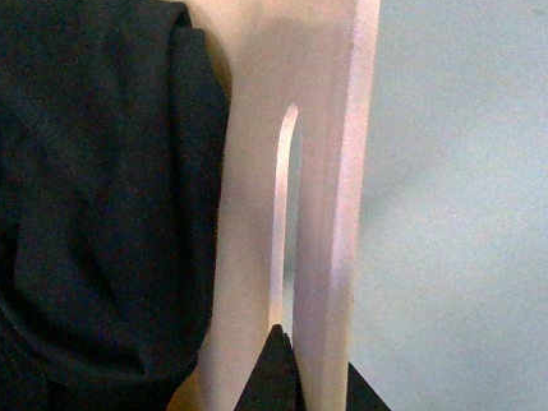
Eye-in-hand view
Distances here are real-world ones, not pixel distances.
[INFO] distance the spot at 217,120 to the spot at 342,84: 13 cm
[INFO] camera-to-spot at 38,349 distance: 19 cm
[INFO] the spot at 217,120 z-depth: 19 cm
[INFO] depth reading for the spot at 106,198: 19 cm
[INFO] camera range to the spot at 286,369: 8 cm
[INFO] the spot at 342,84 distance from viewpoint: 7 cm
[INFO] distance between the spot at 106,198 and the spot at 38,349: 7 cm
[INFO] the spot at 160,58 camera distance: 19 cm
